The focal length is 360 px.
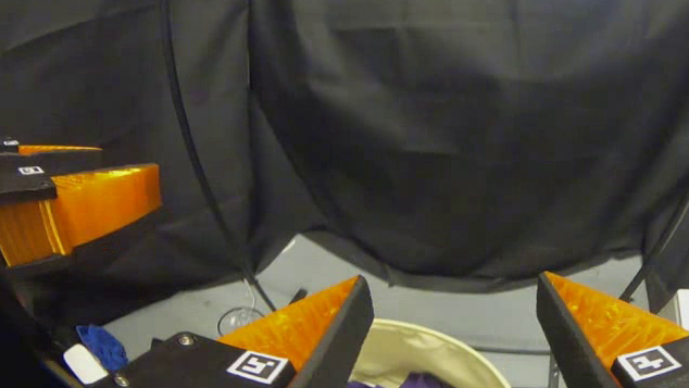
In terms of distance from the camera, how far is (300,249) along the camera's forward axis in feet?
4.30

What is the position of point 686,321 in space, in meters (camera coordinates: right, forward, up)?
(0.441, 0.286, -0.255)

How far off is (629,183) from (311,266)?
1.09 metres

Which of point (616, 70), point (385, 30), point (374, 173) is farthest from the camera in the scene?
point (374, 173)

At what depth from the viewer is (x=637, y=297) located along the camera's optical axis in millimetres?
822

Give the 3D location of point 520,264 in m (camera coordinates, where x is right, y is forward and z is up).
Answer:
(0.540, 1.006, -0.283)

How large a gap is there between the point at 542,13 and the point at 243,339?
83.1cm

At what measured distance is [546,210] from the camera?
0.86 metres

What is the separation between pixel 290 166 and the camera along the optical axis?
1162mm

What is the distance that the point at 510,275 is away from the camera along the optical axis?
1048 mm

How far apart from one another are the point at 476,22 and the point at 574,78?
276 mm

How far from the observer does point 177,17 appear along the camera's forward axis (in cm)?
79.5

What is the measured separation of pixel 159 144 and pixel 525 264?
116.2cm

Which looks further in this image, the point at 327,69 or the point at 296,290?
the point at 296,290

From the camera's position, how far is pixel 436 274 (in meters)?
1.13

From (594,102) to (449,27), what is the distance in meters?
0.41

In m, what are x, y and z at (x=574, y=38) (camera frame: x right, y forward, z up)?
(0.500, 0.574, 0.386)

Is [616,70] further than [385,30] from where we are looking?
No

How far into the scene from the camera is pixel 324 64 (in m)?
0.85

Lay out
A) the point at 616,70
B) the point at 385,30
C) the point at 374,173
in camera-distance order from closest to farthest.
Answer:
the point at 616,70
the point at 385,30
the point at 374,173

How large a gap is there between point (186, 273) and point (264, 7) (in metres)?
0.98

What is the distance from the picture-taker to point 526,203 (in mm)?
857
